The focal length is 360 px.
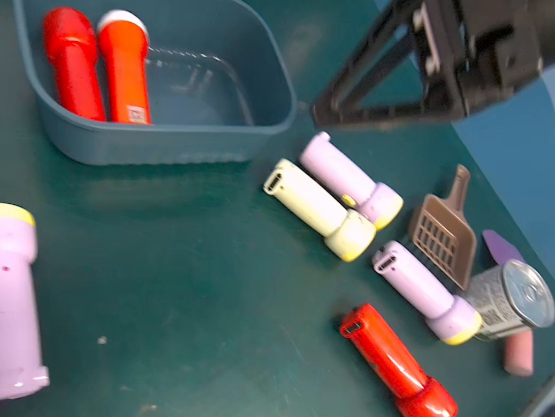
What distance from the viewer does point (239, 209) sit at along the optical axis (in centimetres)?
36.0

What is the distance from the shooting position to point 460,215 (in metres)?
0.503

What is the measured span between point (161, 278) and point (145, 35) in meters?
0.215

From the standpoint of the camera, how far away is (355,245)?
38.1 centimetres

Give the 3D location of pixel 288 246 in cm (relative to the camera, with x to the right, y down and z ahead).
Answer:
(0.9, 3.8, 37.2)

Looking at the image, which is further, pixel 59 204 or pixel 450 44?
pixel 59 204

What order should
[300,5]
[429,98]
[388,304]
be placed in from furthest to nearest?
[300,5], [388,304], [429,98]

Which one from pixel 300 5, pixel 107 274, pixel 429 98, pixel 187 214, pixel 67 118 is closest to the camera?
pixel 429 98

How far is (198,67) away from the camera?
41.2cm

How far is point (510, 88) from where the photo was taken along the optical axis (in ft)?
0.618

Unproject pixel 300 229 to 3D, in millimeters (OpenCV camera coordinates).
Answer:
(21, 23, 390)

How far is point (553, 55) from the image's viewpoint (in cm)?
19.1

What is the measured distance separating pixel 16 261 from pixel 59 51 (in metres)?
0.179

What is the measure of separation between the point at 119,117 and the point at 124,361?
0.626 ft

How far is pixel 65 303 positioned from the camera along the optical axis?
0.241 meters

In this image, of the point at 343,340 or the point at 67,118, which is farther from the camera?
the point at 343,340

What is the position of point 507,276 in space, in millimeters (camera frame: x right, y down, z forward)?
(238, 71, 422)

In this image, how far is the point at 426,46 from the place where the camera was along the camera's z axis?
197 millimetres

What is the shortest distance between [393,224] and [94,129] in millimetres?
354

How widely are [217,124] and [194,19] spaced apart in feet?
0.343

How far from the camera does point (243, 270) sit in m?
0.332

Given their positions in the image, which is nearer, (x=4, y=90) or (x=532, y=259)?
(x=4, y=90)

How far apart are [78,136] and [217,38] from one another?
0.717 feet
